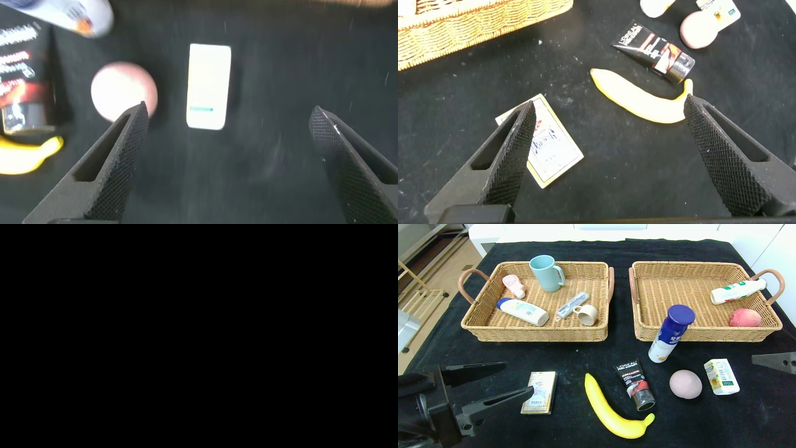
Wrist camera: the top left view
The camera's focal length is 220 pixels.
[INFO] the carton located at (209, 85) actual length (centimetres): 8.5
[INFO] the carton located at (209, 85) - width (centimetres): 4.0
